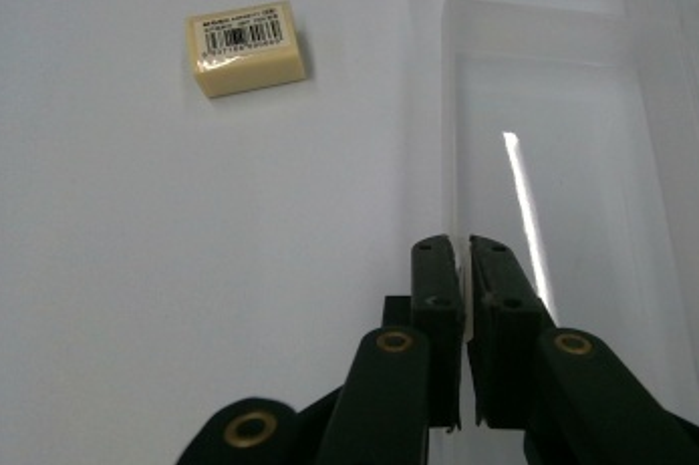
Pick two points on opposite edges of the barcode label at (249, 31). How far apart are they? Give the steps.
True span ≈ 2.7 cm
Edge pixels: (198, 44), (284, 23)
Span in the image = √((284 - 198)² + (44 - 23)²) = 89 px
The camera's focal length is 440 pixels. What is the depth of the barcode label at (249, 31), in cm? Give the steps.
Distance from the camera = focal length × true span / span in the image = 440 × 2.7 / 89 = 13.3 cm
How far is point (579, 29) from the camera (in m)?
0.156
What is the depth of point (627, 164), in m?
0.137
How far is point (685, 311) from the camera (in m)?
0.121
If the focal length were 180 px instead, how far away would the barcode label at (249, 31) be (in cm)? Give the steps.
Distance from the camera = focal length × true span / span in the image = 180 × 2.7 / 89 = 5.5 cm
